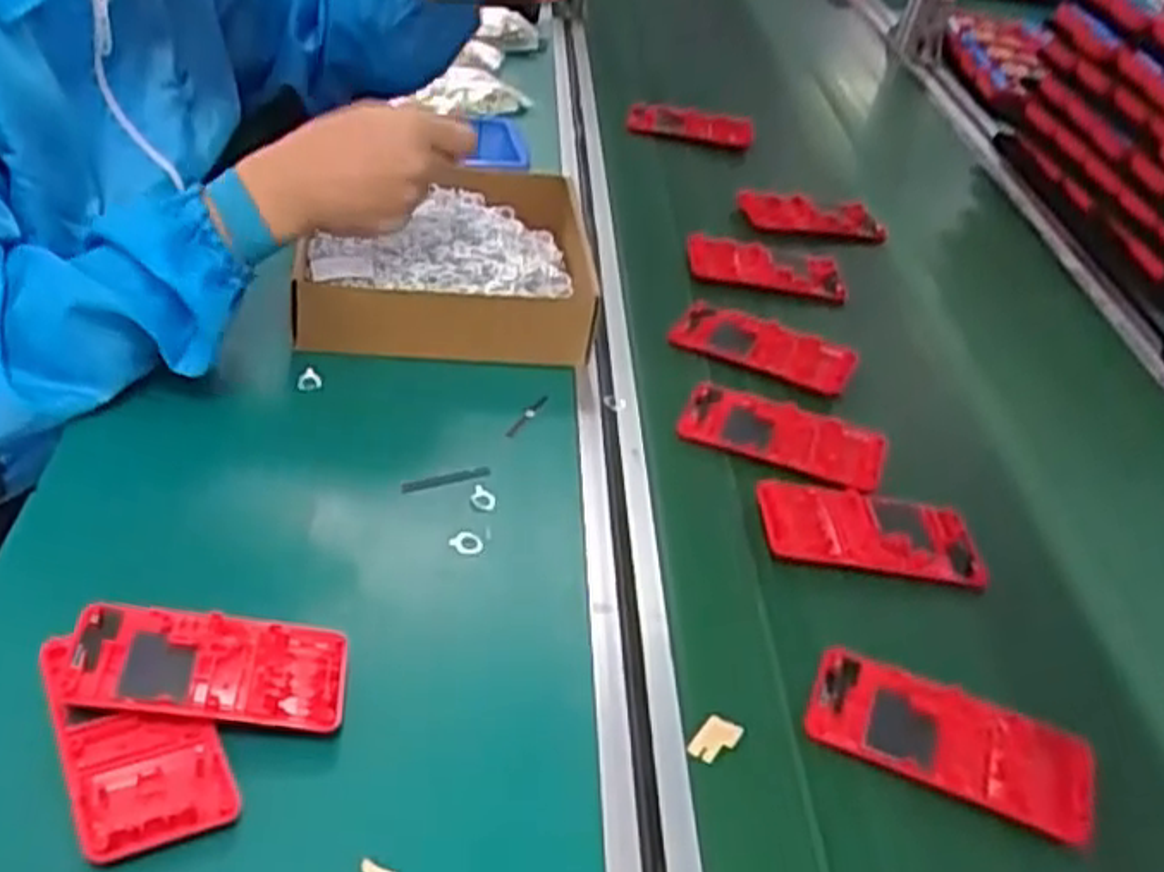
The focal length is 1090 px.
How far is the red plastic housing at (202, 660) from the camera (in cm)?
48.8
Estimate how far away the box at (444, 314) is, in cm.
77.3
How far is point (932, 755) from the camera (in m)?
0.504
